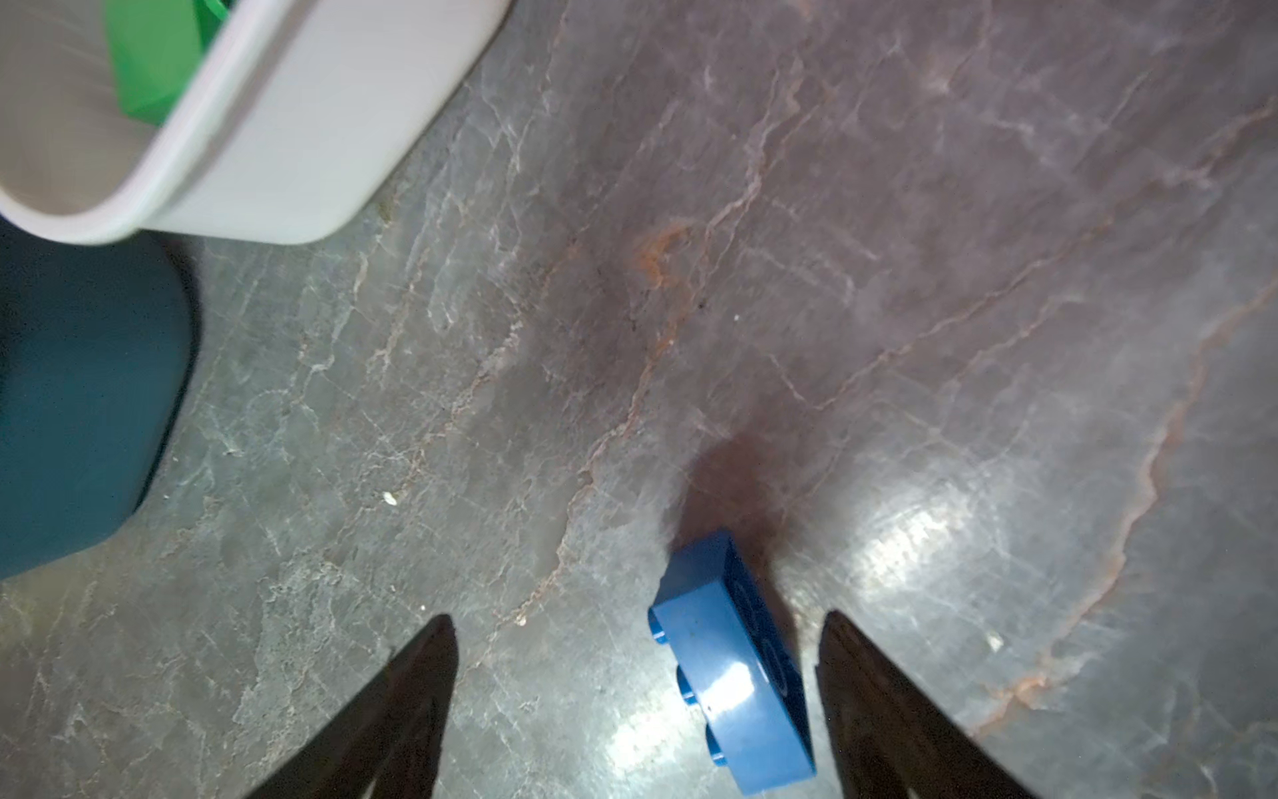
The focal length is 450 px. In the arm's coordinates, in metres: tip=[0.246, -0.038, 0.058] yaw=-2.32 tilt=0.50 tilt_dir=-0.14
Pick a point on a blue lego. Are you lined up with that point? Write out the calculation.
Blue lego: at (733, 663)
Spot straight below the gripper: (653, 590)
Error right in the image ~ 0.021 m
Error up in the image ~ -0.012 m
Image right, in the arm's axes = (cos(yaw), sin(yaw)) = (cos(-2.32), sin(-2.32)) = (-0.681, -0.732)
Image up, in the arm's axes = (-sin(yaw), cos(yaw)) = (0.732, -0.681)
Move = error right * image right + error up * image up = 0.021 * (-0.681, -0.732) + (-0.012) * (0.732, -0.681) = (-0.023, -0.007) m
New position = tip + move = (0.246, -0.038) + (-0.023, -0.007) = (0.223, -0.045) m
Length of the move = sqrt((-0.023)**2 + (-0.007)**2) = 0.024 m
Lined up (within 0.02 m)? 0.024 >= 0.02, so no
